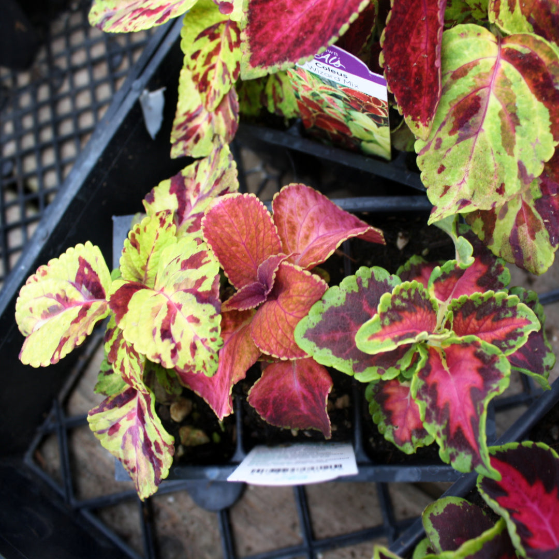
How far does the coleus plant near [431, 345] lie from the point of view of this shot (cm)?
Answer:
27.7
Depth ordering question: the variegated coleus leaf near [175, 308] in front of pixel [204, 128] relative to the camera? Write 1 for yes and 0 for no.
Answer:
1
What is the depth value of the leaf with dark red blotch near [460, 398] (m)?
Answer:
0.263
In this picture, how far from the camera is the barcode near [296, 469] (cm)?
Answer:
29.8
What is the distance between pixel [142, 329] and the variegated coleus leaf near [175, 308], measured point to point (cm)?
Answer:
1.4
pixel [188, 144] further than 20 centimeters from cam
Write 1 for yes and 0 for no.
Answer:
1
